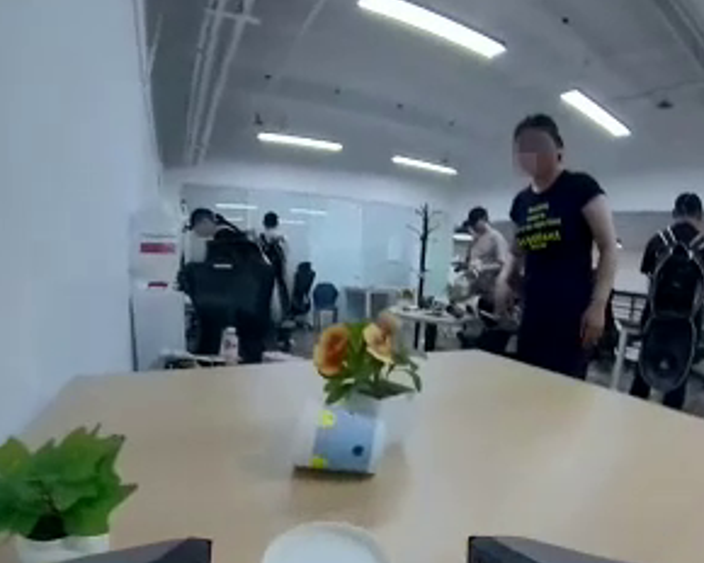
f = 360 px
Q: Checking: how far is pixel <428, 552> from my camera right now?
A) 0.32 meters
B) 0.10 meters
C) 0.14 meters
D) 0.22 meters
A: D
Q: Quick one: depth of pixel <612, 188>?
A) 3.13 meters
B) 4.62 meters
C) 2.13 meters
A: B
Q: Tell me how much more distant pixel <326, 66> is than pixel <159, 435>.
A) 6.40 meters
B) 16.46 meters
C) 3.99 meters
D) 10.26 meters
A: C
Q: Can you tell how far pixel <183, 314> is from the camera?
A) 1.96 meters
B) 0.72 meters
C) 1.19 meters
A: A
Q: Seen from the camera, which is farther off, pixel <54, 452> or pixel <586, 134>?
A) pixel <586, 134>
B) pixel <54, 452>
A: A
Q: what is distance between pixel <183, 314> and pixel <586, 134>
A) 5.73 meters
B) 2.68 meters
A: A
